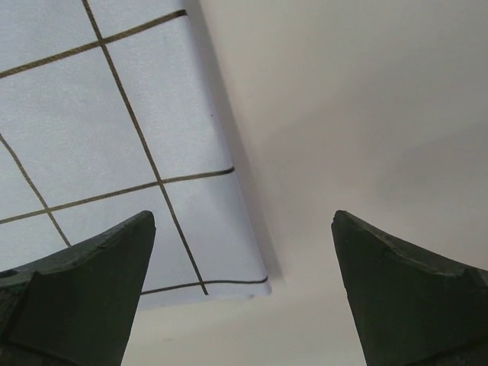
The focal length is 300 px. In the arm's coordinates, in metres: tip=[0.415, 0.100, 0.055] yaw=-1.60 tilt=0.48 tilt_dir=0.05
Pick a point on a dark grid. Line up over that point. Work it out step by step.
Dark grid: pixel (101, 42)
Spot straight below the gripper: (245, 181)
Gap right in the picture ≈ -0.077 m
Gap up in the picture ≈ 0.081 m
Picture right, in the arm's axes = (cos(yaw), sin(yaw)) = (cos(-1.60), sin(-1.60)) = (-0.029, -1.000)
Picture up, in the arm's axes = (-sin(yaw), cos(yaw)) = (1.000, -0.029)
Move = gap right × picture right + gap up × picture up = -0.077 × (-0.029, -1.000) + 0.081 × (1.000, -0.029) = (0.083, 0.075) m
Target = tip + move = (0.415, 0.100) + (0.083, 0.075) = (0.498, 0.175) m
Distance to move = √(0.083² + 0.075²) = 0.112 m
Lined up before moving (within 0.02 m)? 0.112 ≥ 0.02, so no
